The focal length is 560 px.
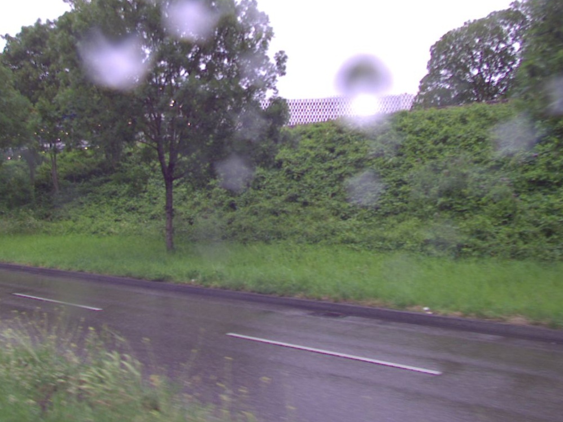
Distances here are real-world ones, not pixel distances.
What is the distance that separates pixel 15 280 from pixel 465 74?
38.2 m

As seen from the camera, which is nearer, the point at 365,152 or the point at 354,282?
the point at 354,282

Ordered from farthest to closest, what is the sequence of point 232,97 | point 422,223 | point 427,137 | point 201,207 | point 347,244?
1. point 201,207
2. point 427,137
3. point 422,223
4. point 347,244
5. point 232,97

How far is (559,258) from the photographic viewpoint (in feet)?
47.9

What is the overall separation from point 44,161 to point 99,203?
29.3 ft

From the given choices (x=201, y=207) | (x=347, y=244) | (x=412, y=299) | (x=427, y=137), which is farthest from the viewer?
(x=201, y=207)

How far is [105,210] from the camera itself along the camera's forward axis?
99.4 feet

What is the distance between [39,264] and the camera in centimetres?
1693

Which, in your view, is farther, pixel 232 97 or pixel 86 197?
pixel 86 197

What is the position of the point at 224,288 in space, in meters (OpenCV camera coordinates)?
(-1.25, 1.63, 12.20)

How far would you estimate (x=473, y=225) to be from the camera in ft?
58.2

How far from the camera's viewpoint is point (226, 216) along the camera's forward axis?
80.2ft

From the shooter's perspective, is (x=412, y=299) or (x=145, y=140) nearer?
(x=412, y=299)

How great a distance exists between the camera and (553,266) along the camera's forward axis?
14.2 meters

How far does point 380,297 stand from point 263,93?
343 inches

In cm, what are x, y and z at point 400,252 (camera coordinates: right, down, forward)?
(323, 110, 1607)

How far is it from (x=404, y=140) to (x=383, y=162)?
188 cm

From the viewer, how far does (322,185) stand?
23.8 meters

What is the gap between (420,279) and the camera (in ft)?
40.3

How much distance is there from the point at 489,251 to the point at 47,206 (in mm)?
28468

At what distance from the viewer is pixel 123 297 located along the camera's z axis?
46.8 feet

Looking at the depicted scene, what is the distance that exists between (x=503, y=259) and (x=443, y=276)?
3636mm

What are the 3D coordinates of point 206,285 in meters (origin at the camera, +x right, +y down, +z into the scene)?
(-1.68, 1.60, 12.40)
